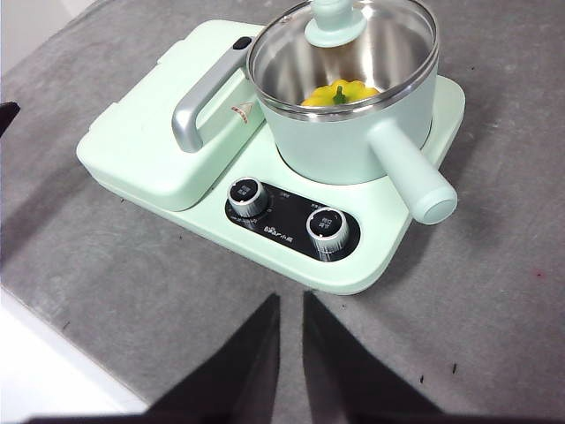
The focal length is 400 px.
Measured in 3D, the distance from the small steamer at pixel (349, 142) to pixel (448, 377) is 19cm.
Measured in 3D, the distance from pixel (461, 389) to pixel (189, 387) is 28cm.
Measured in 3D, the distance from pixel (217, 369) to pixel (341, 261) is 24cm.
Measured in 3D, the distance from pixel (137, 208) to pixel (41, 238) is 13cm.
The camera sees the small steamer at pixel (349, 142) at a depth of 31cm.
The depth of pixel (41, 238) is 49cm.
